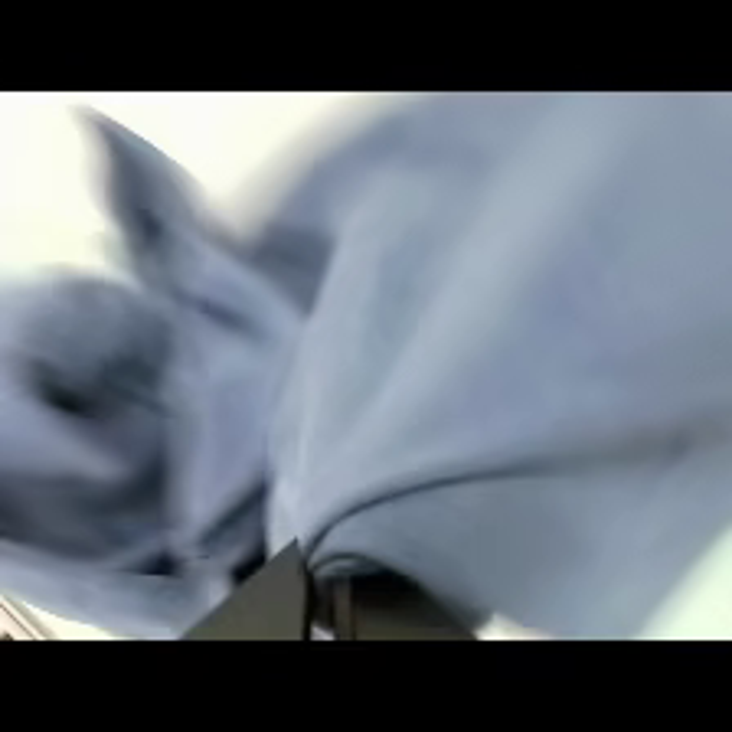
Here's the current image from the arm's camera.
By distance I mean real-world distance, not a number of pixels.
Between the spot at (393,606) and the spot at (227,606), the distance is 0.03 m.
The spot at (393,606) lies at roughly 0.15 m from the camera.
Measured from the camera, the spot at (227,606) is 0.14 m away.
